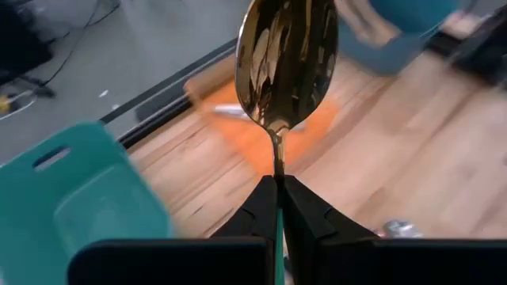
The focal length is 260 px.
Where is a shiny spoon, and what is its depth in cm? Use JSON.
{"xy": [287, 40], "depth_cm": 9.4}
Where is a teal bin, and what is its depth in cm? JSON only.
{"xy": [78, 200], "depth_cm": 45.8}
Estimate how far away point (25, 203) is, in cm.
40.2
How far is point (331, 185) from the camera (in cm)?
45.6
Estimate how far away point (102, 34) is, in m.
2.127
